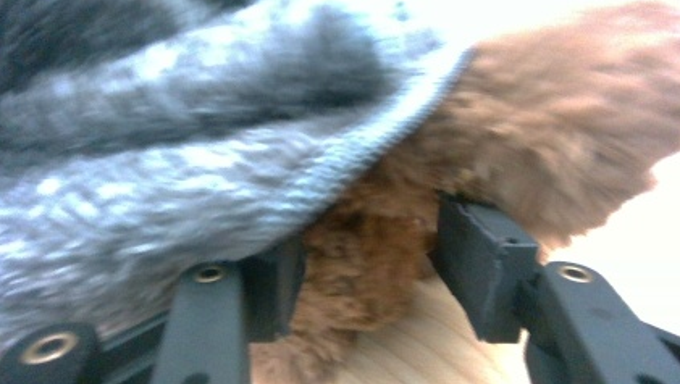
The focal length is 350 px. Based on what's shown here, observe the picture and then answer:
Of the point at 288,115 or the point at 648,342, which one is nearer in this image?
the point at 648,342

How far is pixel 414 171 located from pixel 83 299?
0.08 m

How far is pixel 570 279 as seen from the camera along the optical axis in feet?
0.23

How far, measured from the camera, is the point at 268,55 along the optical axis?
0.08 metres

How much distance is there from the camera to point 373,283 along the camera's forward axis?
127mm

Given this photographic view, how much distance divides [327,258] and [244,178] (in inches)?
2.18

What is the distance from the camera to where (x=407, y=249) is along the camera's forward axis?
12.3 centimetres

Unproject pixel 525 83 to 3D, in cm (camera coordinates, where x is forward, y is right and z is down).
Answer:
(7.5, 4.0, -2.3)

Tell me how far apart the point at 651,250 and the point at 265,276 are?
0.703 ft

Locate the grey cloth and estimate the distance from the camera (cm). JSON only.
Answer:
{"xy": [184, 150], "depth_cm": 8.0}

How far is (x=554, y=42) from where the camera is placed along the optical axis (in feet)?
0.24

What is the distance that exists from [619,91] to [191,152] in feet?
0.30

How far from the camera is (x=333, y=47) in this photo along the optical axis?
76 mm

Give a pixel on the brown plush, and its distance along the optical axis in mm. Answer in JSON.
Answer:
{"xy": [516, 120], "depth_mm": 75}

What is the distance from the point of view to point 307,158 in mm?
75

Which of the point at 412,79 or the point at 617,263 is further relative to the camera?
the point at 617,263

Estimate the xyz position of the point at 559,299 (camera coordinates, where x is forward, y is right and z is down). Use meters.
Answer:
(0.064, 0.040, 0.020)

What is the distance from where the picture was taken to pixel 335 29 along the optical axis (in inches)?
2.99

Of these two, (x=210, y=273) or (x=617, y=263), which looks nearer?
(x=210, y=273)
